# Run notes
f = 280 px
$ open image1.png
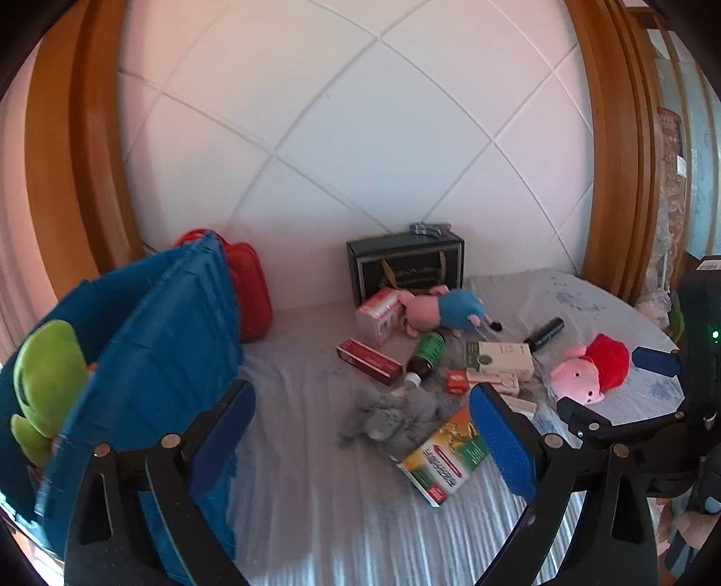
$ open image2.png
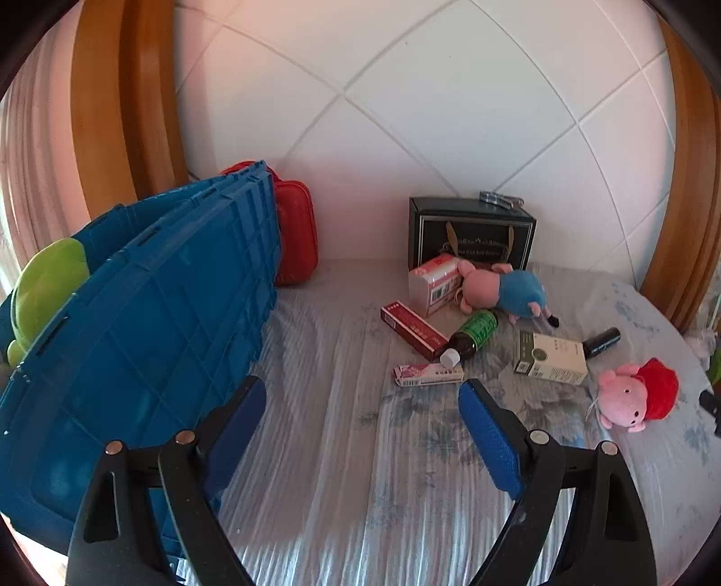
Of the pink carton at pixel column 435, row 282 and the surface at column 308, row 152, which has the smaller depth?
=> pink carton at pixel column 435, row 282
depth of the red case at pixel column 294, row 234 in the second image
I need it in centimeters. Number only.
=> 54.1
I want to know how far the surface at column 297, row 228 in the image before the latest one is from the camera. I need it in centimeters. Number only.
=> 69.9
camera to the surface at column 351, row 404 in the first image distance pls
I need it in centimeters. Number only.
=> 47.0
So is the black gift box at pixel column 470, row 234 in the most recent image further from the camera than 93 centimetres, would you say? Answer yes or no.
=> No
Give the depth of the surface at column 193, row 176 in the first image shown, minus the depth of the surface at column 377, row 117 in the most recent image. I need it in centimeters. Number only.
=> 9.7
